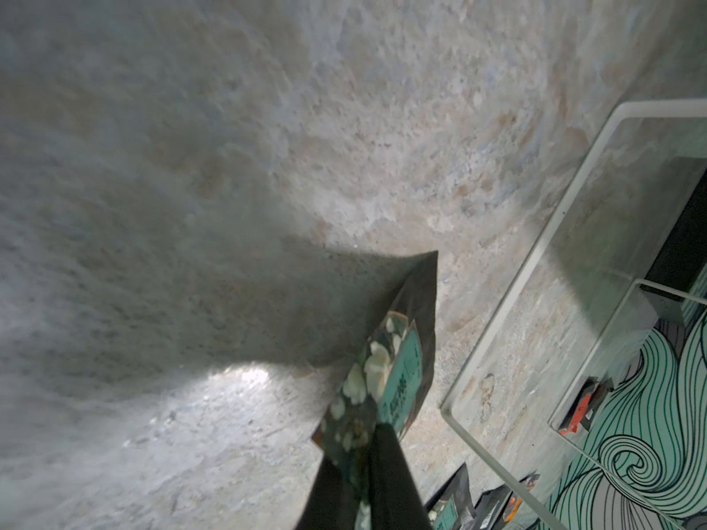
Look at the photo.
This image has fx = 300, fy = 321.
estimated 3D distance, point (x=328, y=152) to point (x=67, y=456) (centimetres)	10.0
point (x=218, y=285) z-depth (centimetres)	8.1
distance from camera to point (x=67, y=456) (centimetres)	7.7
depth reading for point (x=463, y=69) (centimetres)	10.1
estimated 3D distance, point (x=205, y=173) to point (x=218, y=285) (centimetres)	2.7
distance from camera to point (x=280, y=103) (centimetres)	7.4
